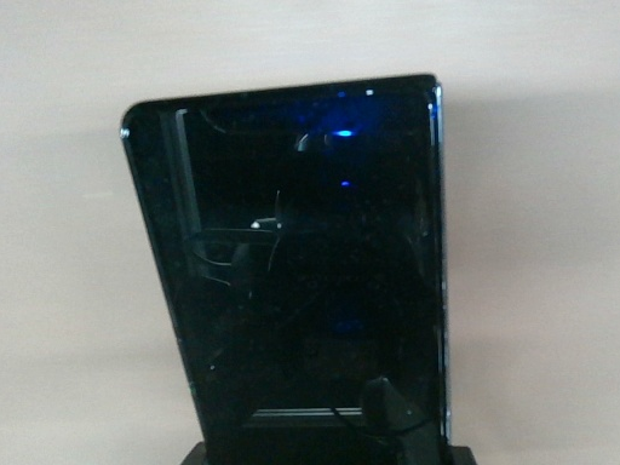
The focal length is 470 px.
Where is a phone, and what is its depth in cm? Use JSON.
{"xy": [291, 202], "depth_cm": 10.5}
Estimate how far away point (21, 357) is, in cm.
20.5
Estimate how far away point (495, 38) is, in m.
0.153
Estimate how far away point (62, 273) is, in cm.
18.8
